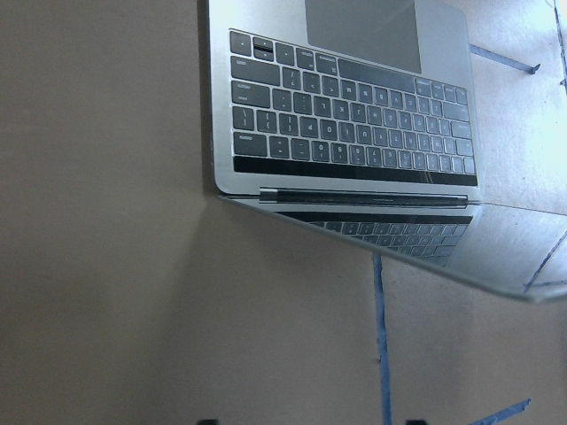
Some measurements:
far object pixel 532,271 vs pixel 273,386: pixel 273,386
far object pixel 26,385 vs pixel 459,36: pixel 459,36
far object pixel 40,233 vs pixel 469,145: pixel 469,145
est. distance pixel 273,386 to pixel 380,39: 31.2 cm
